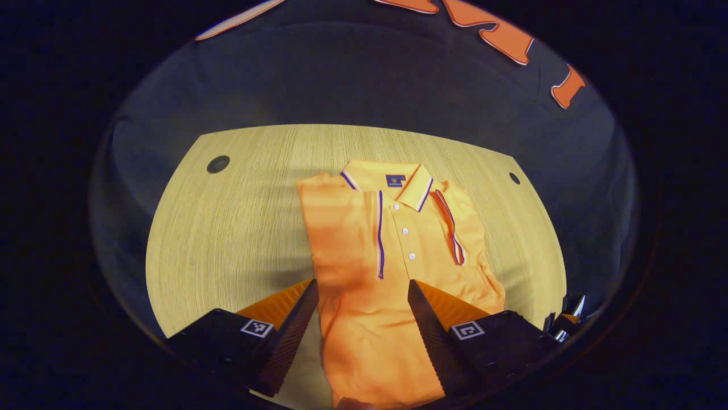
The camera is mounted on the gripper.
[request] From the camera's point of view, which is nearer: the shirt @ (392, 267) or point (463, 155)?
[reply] The shirt @ (392, 267).
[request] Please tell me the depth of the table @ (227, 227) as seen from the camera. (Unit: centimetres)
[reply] 22.9 centimetres.
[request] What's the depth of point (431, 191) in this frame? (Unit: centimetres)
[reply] 33.5 centimetres.
